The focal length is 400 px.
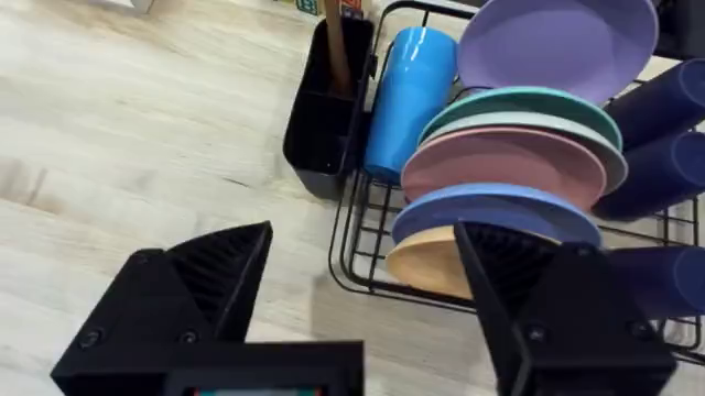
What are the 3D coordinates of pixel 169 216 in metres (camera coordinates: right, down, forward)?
(-0.209, 0.027, 0.448)

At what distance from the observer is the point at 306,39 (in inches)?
20.20

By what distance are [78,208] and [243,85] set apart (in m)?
0.23

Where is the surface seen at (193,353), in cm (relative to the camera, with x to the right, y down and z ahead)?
(-4.4, 4.3, 10.7)

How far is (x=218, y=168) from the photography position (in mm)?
464

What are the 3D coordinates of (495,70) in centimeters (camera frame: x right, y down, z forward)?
(14.9, -13.1, 43.5)

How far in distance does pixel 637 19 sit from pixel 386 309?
359 mm

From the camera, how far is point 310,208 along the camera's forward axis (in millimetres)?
454

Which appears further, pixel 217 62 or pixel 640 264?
pixel 217 62

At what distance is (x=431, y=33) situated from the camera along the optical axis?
406 mm

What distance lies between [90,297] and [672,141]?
0.58 meters

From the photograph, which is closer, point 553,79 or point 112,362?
point 112,362

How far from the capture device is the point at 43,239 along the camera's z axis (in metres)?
0.44

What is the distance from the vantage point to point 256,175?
0.46m

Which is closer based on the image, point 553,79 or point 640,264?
point 640,264

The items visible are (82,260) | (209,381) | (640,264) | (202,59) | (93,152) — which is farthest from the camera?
(202,59)

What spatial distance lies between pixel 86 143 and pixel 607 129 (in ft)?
1.75

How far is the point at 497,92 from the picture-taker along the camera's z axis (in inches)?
12.29

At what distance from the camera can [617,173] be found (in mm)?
329

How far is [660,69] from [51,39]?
76.9cm

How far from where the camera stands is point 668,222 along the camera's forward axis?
45.4cm

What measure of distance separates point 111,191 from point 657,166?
0.55m

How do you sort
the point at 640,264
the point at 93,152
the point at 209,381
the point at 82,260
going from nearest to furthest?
the point at 209,381 → the point at 640,264 → the point at 82,260 → the point at 93,152
